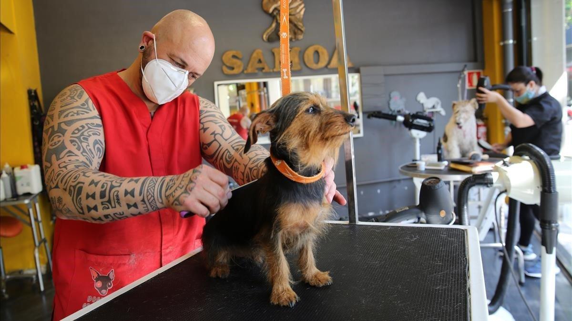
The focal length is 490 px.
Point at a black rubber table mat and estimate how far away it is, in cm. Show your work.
Location: (352, 293)
Edges: (80, 318), (466, 267)
Size in the image = sqrt((466 - 80)**2 + (318 - 267)**2) = 389 px
Physical size ~ 79.7 cm
Distance from the camera = focal length * physical size / size in the image = 490 * 79.7 / 389 = 100.4 cm
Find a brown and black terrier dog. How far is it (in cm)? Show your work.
Location: (281, 195)
Edges: (271, 301), (315, 94)
Size in the image = sqrt((315 - 271)**2 + (301 - 94)**2) = 212 px
Physical size ~ 43.8 cm
Distance from the camera = focal length * physical size / size in the image = 490 * 43.8 / 212 = 101.2 cm
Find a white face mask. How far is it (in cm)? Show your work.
Location: (163, 80)
Edges: (152, 35), (173, 99)
Size in the image = sqrt((173 - 152)**2 + (99 - 35)**2) = 67 px
Physical size ~ 17.1 cm
Distance from the camera = focal length * physical size / size in the image = 490 * 17.1 / 67 = 125.1 cm
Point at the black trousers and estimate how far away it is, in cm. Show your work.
Location: (528, 222)
Edges: (523, 245), (531, 205)
Size in the image = sqrt((531 - 523)**2 + (245 - 205)**2) = 41 px
Physical size ~ 23.2 cm
Distance from the camera = focal length * physical size / size in the image = 490 * 23.2 / 41 = 277.3 cm
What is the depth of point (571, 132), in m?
3.076
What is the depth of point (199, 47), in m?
1.227
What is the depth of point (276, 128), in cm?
103.2
